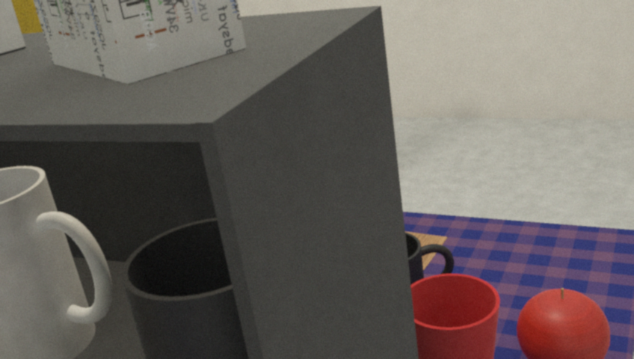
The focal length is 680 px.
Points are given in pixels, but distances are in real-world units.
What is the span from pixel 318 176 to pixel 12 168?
9.39 inches

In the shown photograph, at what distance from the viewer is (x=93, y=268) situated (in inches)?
15.77

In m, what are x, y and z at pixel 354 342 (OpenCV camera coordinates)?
(0.020, 0.085, 0.353)

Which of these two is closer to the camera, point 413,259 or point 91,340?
point 91,340

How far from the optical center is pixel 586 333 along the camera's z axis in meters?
0.587

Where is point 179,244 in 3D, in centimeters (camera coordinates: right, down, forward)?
(-7.4, 3.5, 36.5)

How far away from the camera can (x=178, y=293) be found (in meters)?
0.371

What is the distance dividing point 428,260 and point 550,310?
9.93 inches

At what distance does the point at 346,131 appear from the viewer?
334mm

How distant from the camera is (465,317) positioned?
0.630m

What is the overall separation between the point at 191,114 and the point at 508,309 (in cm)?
57.9

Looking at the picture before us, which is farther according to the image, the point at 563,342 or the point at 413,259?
the point at 413,259

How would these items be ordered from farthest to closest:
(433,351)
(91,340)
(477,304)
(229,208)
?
(477,304) → (433,351) → (91,340) → (229,208)

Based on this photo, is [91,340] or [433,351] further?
[433,351]

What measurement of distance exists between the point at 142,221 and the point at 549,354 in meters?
0.367

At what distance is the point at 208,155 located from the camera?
228 millimetres

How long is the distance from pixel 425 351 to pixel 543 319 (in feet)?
0.372

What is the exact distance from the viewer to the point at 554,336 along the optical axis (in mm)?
592

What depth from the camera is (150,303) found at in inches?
11.89

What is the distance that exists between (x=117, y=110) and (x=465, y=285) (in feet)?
1.440

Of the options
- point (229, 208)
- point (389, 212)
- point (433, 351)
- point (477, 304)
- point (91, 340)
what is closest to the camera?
point (229, 208)

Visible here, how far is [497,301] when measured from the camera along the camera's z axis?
57.6 cm

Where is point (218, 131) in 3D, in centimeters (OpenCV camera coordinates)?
(-3.3, -1.6, 22.6)
